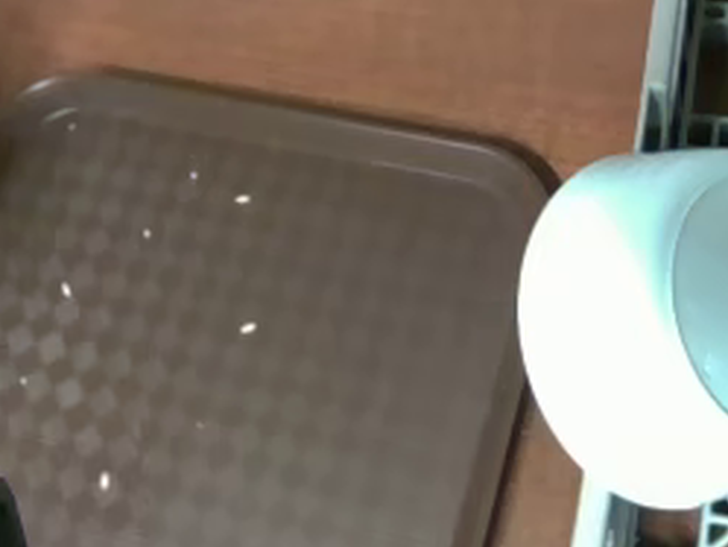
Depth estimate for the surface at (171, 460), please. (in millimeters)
437

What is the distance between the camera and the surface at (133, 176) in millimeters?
490

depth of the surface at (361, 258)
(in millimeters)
443

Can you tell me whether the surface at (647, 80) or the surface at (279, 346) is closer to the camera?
surface at (647, 80)

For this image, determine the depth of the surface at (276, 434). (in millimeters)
428

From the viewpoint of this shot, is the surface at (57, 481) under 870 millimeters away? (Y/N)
Y

